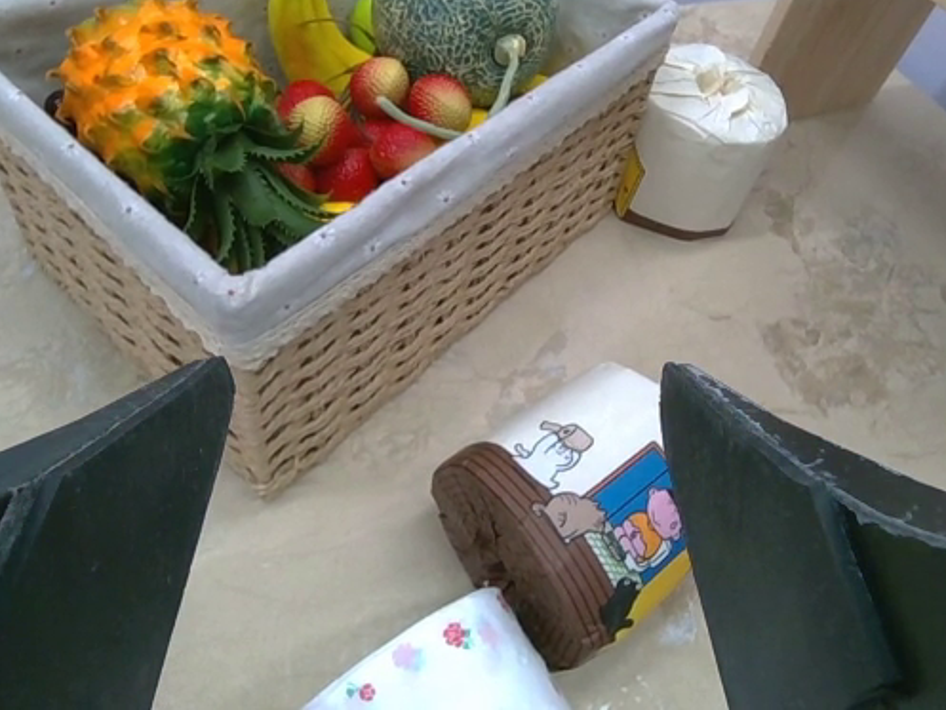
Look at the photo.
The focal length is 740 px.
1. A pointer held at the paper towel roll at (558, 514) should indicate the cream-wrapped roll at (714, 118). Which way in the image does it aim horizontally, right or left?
Right.
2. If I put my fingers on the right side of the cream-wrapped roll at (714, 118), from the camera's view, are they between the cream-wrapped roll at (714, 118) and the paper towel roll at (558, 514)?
No.
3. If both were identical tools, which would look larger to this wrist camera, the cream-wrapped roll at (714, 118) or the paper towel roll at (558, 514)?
The paper towel roll.
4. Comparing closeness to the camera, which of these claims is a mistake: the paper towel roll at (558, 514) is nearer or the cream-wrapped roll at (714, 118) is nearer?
The cream-wrapped roll is nearer.
